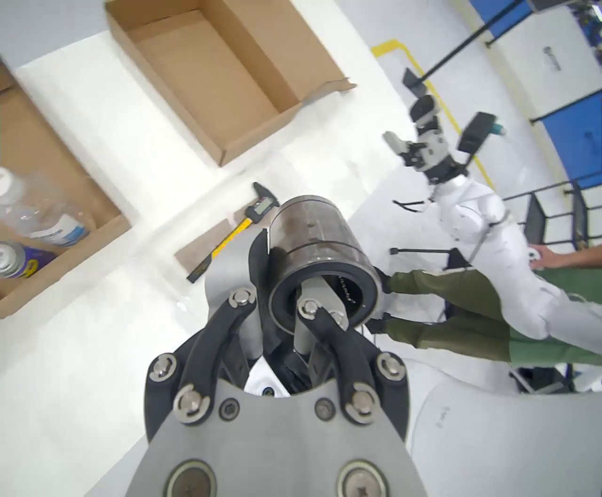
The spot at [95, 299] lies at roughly 0.336 m from the camera.
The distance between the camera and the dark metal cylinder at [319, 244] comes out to 0.110 m.
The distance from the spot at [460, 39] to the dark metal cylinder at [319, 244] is 4.555 m.
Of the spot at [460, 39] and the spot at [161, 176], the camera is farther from the spot at [460, 39].
